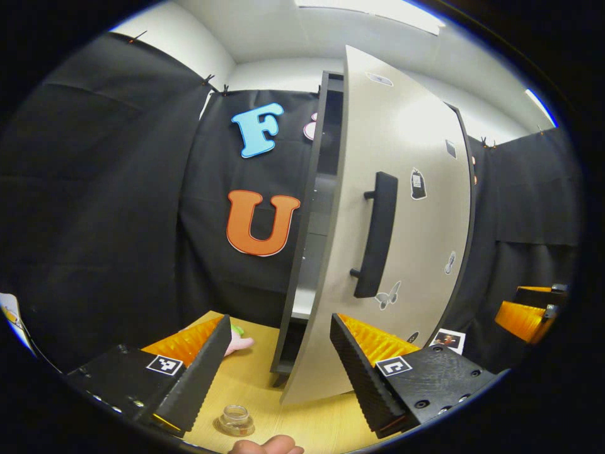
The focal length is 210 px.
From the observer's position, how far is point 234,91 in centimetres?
86.4

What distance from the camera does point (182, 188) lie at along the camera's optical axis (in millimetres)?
770

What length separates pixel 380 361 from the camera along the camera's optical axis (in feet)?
0.232

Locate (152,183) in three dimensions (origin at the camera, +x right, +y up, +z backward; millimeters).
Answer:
(-592, 204, -625)

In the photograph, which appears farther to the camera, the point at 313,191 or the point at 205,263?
the point at 205,263

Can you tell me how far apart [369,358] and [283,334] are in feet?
0.953

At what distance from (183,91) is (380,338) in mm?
1131

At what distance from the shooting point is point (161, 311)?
67.5cm

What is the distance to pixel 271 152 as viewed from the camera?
0.838 metres

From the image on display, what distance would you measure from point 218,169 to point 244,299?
64.9cm

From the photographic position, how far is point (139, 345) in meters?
0.525

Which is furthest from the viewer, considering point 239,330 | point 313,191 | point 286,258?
point 286,258

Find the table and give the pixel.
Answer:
(258, 384)

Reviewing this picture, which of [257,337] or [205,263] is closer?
[257,337]

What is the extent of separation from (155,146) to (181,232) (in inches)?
17.57

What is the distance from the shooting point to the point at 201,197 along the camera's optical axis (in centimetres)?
78.0

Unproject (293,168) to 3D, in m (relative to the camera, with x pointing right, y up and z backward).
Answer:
(-0.036, 0.285, -0.824)

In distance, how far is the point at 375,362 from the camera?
7.5 cm
